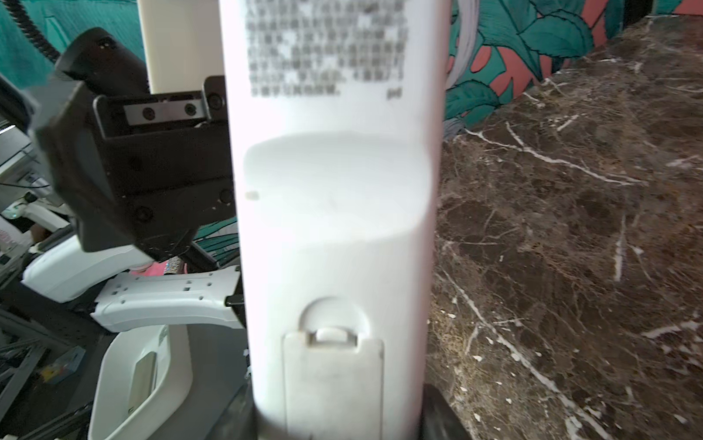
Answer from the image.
Work out how far the fitted battery cover at (333,393) is from the camera's viewpoint. 0.070 m.
Farther one, the white bin at (136,393) or the surface at (407,289)? The white bin at (136,393).
distance from camera to the surface at (644,205)? 0.355 m.
What depth does the camera see the surface at (544,19) at? 0.590 m.
i need the depth for the surface at (323,349) 0.068 m.
delta depth the surface at (8,187) vs the surface at (327,331)? 0.538 m.
What depth would a depth sensor at the camera report for the surface at (616,271)? 0.324 m.
